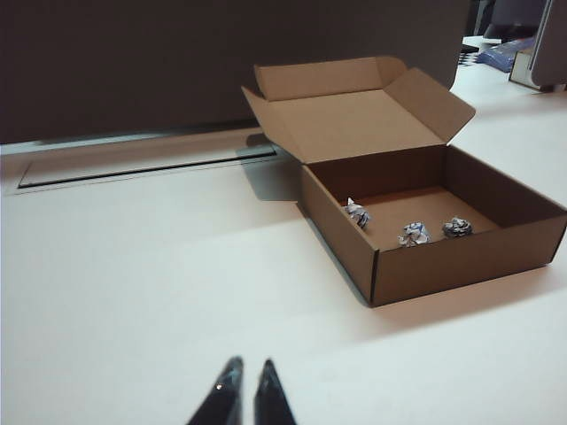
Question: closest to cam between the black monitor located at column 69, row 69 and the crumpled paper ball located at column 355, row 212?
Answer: the crumpled paper ball

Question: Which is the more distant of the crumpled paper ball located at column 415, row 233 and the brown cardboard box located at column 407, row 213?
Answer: the brown cardboard box

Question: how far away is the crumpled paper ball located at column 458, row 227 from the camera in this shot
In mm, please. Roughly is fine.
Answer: 421 millimeters

